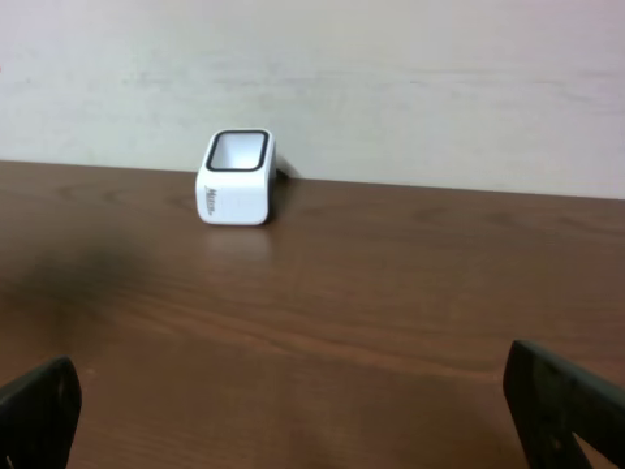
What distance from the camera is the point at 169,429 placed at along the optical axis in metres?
0.273

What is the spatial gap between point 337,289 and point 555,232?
10.46 inches

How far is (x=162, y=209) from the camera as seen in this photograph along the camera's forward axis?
55.3 cm

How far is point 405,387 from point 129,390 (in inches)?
7.86

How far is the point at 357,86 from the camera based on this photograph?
552mm

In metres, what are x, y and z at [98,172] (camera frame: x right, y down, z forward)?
(-0.355, -0.103, 0.672)

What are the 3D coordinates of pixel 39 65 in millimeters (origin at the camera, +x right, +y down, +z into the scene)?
(-431, -267, 631)

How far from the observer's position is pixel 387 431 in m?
0.274

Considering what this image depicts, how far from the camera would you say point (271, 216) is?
1.738 feet

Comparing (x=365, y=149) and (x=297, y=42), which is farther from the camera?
(x=365, y=149)

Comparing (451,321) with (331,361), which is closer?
(331,361)

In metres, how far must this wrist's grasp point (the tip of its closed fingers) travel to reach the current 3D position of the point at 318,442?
0.197

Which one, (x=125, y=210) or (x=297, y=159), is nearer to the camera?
(x=125, y=210)

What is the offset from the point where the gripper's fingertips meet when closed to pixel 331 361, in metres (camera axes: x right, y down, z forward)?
(0.021, 0.062, 0.230)

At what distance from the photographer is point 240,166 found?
50.4cm

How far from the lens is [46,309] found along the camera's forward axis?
1.234ft

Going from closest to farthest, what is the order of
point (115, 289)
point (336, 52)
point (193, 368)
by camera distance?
point (193, 368), point (115, 289), point (336, 52)

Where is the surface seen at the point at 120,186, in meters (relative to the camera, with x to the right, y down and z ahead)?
(-0.293, -0.073, 0.622)

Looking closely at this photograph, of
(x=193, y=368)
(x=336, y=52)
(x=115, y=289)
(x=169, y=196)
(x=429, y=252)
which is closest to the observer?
(x=193, y=368)

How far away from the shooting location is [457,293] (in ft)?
1.296

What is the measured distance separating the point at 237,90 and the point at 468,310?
41.6cm

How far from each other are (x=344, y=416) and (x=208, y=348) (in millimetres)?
121

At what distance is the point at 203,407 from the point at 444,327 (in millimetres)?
201

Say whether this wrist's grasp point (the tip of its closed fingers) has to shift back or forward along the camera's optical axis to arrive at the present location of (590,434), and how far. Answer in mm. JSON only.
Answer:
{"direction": "back", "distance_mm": 21}

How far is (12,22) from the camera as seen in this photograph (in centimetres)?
60.5

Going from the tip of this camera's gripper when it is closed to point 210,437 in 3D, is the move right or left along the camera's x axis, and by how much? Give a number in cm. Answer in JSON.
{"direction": "left", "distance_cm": 5.9}

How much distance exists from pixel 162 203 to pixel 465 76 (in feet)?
1.382
